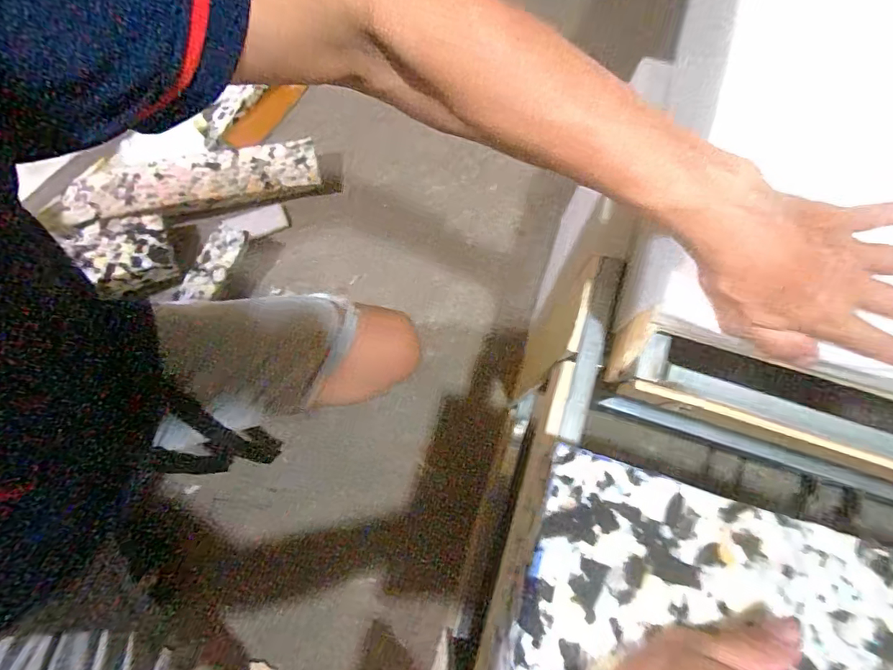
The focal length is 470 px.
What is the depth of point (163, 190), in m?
0.780
